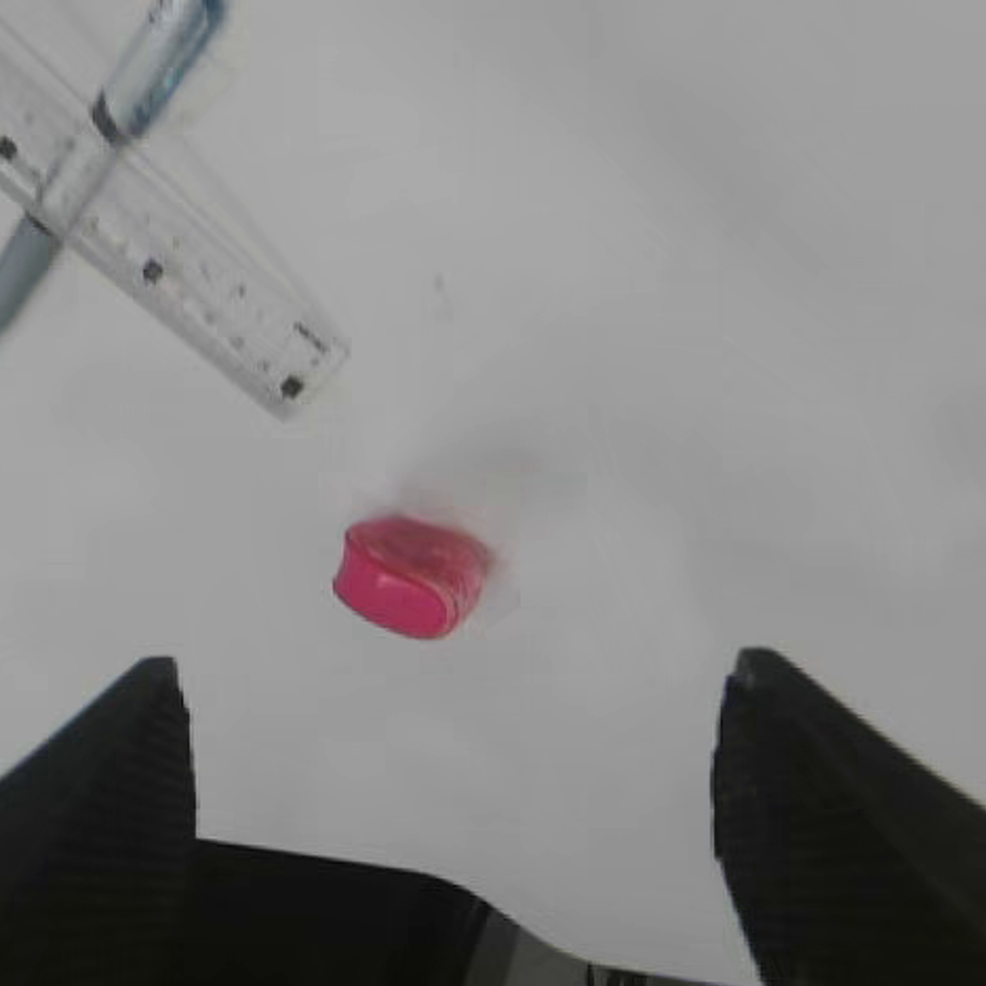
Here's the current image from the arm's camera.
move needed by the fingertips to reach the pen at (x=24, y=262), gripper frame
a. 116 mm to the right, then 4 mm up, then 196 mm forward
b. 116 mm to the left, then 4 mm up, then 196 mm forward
b
